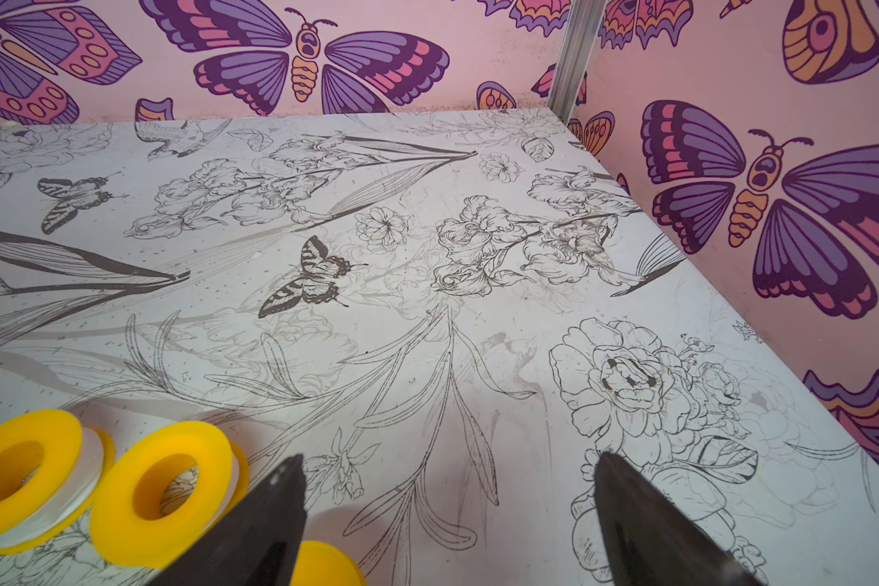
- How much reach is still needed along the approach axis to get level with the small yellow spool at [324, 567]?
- 1.6 centimetres.
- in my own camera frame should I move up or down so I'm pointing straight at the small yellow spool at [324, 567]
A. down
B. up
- A. down
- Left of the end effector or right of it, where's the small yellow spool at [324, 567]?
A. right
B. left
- B. left
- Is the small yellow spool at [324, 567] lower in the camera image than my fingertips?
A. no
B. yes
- B. yes
